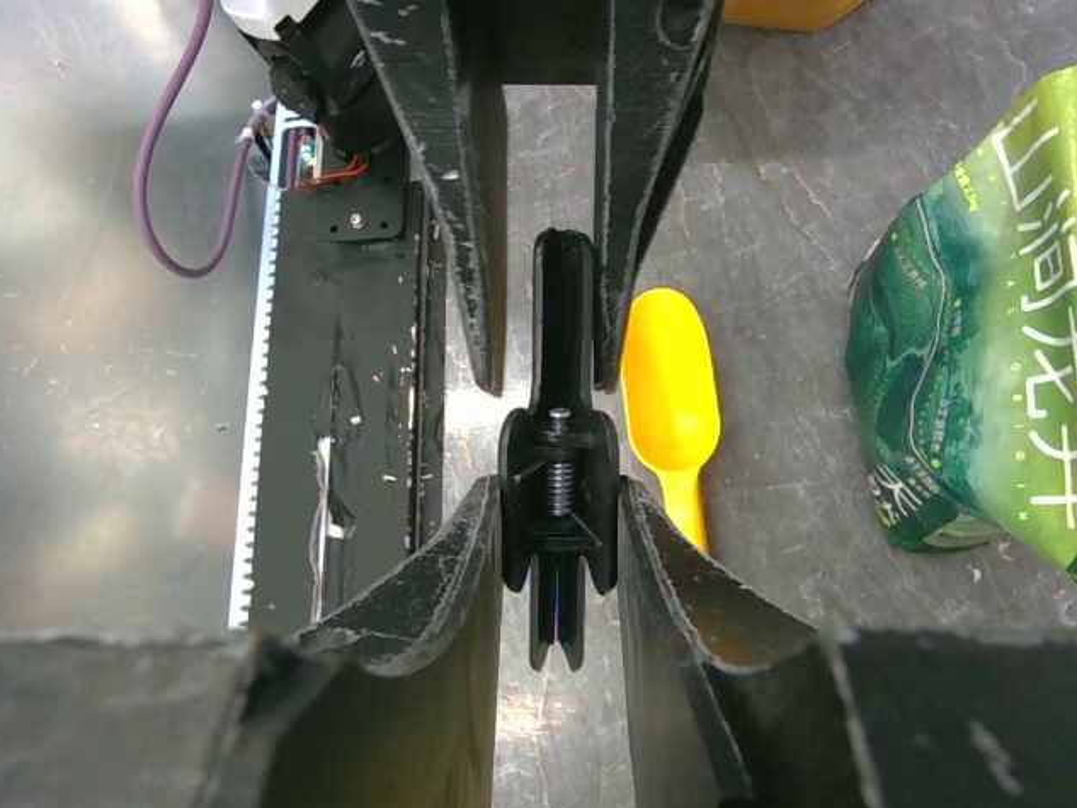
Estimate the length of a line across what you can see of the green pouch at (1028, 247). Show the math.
Real size ≈ 20.1 cm
Endpoints: (1010, 531), (1039, 84)
Size in pixels = sqrt((1039 - 1010)^2 + (531 - 84)^2) = 448 px
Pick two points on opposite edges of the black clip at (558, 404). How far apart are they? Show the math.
Real size ≈ 9.2 cm
Endpoints: (558, 232), (558, 642)
Size in pixels = 642 - 232 = 410 px
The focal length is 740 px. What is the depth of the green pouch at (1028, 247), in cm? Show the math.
Distance from the camera = focal length * real size / size in pixels = 740 * 20.1 / 448 = 33.2 cm
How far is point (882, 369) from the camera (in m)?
0.420
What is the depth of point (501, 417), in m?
0.532
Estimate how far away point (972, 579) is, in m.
0.468
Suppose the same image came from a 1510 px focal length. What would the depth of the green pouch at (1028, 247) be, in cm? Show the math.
Distance from the camera = focal length * real size / size in pixels = 1510 * 20.1 / 448 = 67.7 cm
